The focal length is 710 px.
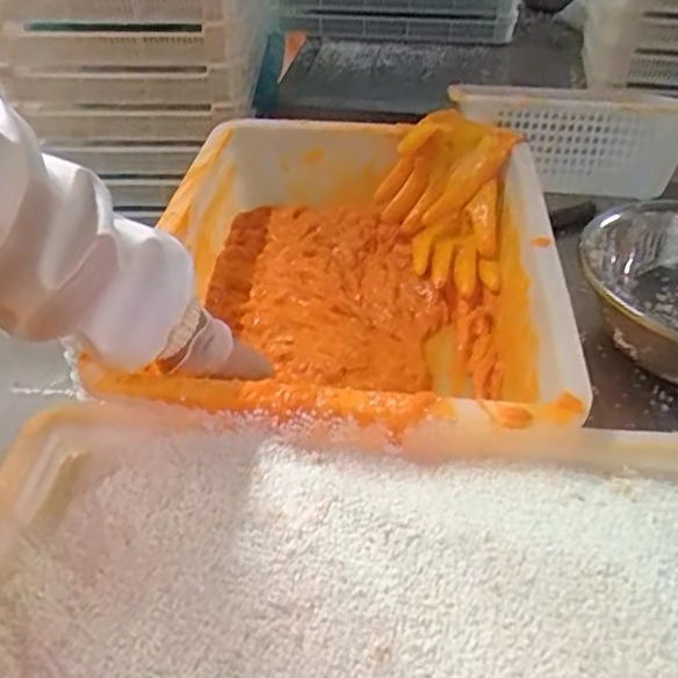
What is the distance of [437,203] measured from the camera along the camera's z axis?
923 millimetres

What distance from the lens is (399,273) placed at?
842mm

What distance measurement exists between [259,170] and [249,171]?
0.60 inches

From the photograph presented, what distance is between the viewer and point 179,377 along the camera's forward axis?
20.64 inches

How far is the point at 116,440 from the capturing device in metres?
0.531

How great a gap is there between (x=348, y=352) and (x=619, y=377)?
0.301m

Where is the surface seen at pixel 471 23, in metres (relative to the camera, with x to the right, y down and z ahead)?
(0.303, -0.719, 1.619)

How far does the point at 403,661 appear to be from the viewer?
15.75 inches

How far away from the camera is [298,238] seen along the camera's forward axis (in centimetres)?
86.2

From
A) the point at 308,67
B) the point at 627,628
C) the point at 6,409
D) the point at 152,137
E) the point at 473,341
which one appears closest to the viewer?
the point at 627,628

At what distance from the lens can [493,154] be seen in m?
0.869

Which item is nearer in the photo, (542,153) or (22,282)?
(22,282)

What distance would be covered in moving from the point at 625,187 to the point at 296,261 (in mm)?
475

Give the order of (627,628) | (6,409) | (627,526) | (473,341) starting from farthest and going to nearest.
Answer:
(6,409)
(473,341)
(627,526)
(627,628)

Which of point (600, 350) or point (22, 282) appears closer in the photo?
point (22, 282)

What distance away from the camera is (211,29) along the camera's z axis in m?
1.083

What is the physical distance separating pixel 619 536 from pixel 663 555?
0.081 feet

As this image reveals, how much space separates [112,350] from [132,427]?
8.0 cm

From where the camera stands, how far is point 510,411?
1.618 ft

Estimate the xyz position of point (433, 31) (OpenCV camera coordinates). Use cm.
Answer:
(22.4, -72.8, 168.4)

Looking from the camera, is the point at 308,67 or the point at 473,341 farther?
the point at 308,67

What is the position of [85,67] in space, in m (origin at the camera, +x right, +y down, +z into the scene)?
(-0.413, -0.441, 1.156)

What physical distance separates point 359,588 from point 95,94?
100.8 cm
